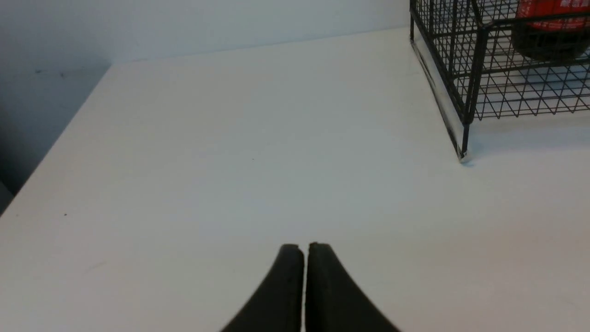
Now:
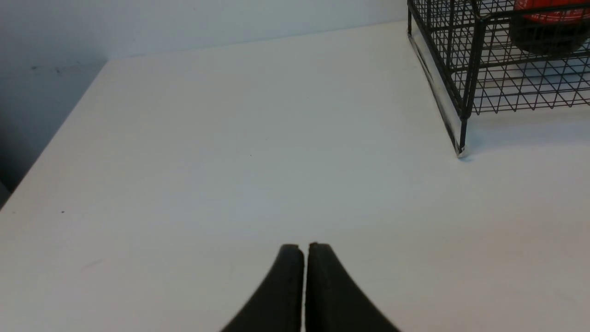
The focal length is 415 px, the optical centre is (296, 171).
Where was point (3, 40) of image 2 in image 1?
[8, 43]
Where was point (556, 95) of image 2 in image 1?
[558, 101]
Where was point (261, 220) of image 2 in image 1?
[263, 224]
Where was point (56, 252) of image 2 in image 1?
[57, 254]
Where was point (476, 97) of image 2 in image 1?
[479, 102]
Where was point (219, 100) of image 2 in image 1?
[222, 104]
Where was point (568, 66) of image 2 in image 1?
[570, 72]
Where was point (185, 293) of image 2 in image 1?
[186, 295]
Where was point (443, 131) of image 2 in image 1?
[445, 136]
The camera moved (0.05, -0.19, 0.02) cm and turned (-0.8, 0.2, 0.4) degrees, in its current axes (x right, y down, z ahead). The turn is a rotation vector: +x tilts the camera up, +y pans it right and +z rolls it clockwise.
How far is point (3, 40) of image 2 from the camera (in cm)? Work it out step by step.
Same point in image 1: (8, 43)
Lens distortion: small
With the camera's turn undone = (8, 43) rotated by (0.8, -0.2, -0.4) degrees = (4, 38)
Parallax in y = 38 − 40 = -2 px, too small to triangulate
Depth ≈ 57.9 cm
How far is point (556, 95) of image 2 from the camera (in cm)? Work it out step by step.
Same point in image 1: (558, 101)
Lens distortion: small
With the camera's turn undone = (558, 101) rotated by (0.8, -0.2, -0.4) degrees = (556, 93)
Parallax in y = 93 − 95 = -2 px, too small to triangulate
Depth ≈ 40.2 cm
